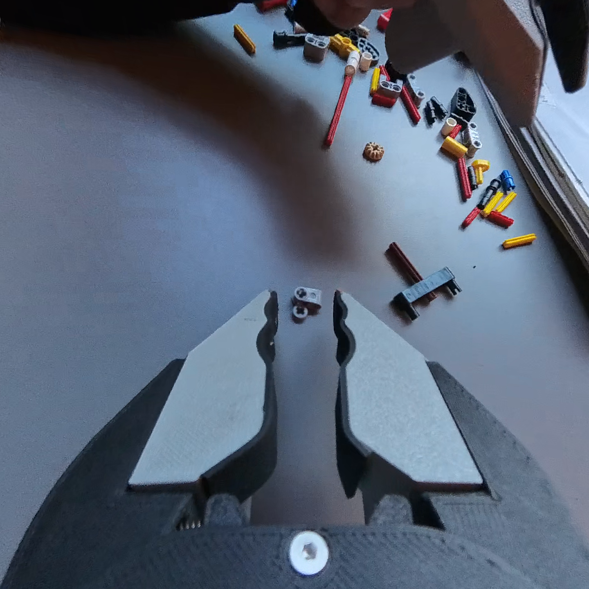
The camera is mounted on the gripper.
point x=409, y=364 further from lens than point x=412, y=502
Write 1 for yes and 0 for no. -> 1
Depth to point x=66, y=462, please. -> ~5.0 in.
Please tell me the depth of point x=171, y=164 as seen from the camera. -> ~7.7 in.
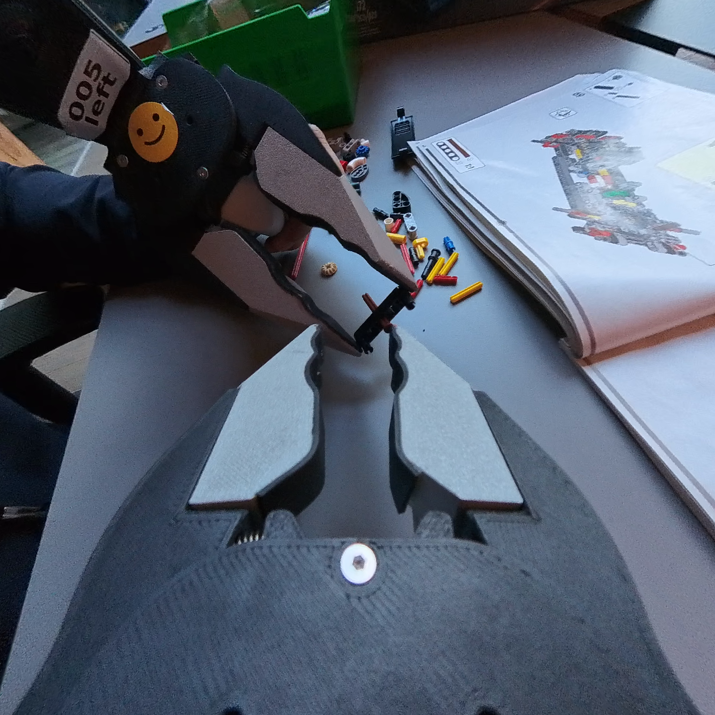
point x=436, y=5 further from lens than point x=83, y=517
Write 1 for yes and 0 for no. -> 1
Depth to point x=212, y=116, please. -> ~5.4 in.
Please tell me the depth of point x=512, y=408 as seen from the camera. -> ~6.3 in.
